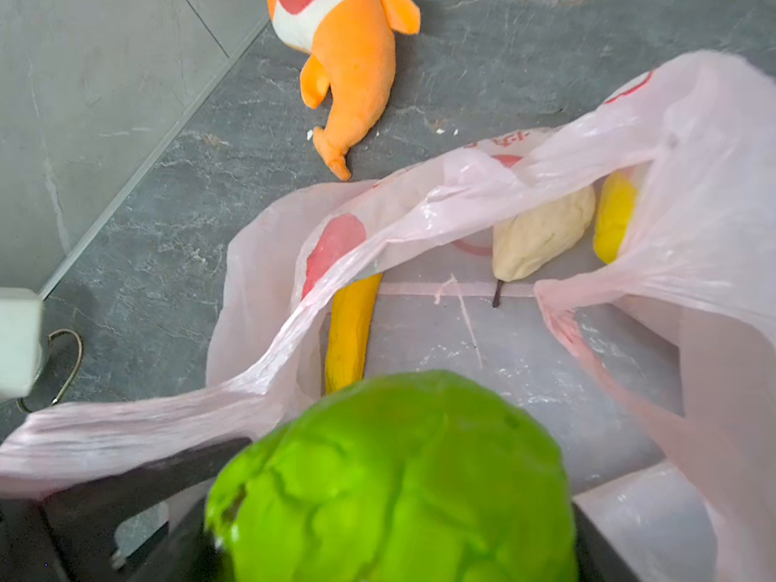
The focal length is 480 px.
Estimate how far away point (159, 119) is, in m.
0.59
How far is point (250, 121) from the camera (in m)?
0.50
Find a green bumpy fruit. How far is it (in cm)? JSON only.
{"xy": [389, 522], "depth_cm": 6.4}
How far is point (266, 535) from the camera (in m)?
0.07
